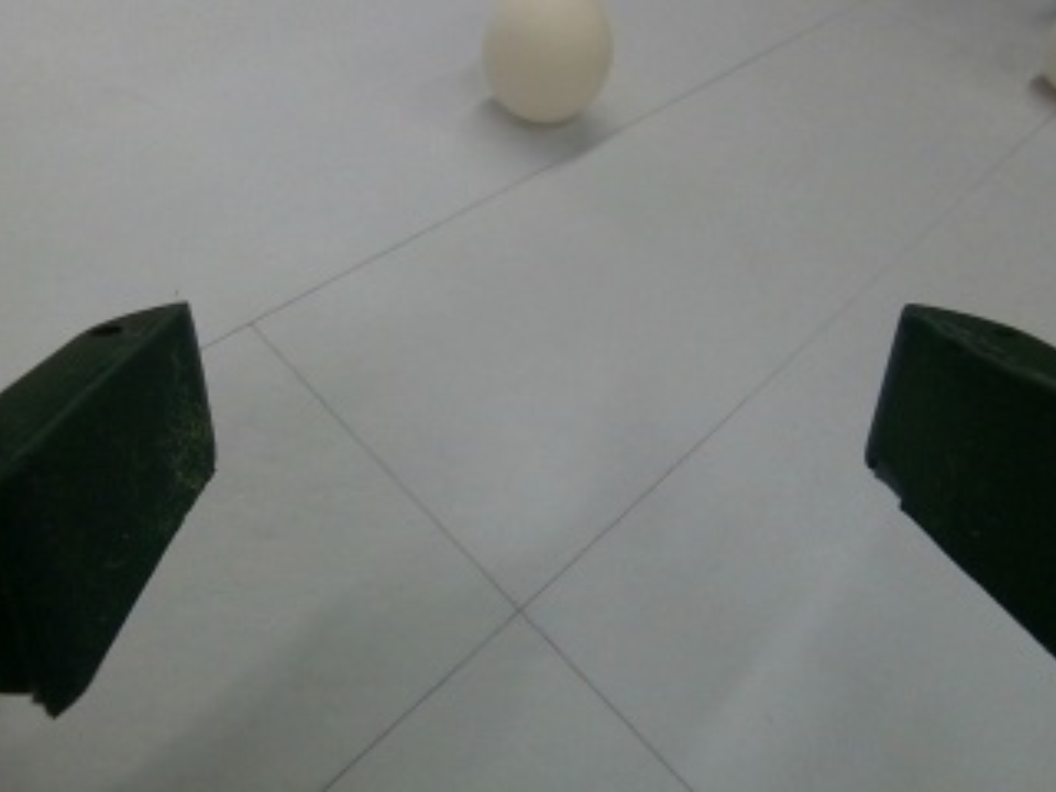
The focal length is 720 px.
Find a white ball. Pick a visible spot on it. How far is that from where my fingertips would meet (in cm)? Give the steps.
Where the fingertips would meet: at (526, 365), depth ≈ 10.8 cm
White ball: at (546, 34), depth ≈ 20.4 cm
Ahead = object depth − fingertip depth = 20.4 − 10.8 = 9.6 cm
Right of the fingertips ≈ 1.0 cm
Down from the fingertips ≈ -9.9 cm
Straight-line distance = √(ahead² + right² + down²) = √(9.6² + 1.0² + (-9.9)²) = 13.8 cm
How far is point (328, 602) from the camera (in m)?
0.133
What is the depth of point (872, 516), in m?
0.154
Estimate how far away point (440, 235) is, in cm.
19.4
